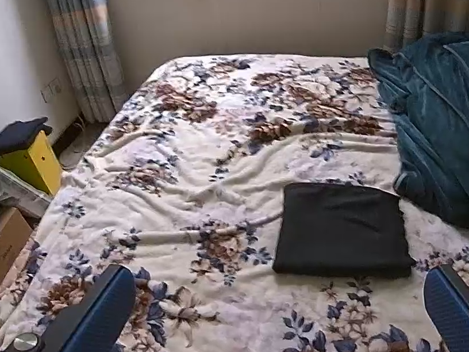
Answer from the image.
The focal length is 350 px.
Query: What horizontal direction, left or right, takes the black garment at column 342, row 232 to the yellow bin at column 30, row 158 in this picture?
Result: Left.
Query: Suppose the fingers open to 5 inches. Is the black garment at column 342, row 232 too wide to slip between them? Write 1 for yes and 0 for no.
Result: 1
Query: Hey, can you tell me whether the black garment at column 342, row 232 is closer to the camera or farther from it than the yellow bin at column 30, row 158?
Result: Closer.
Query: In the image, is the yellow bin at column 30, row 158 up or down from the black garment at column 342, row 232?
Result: Up.
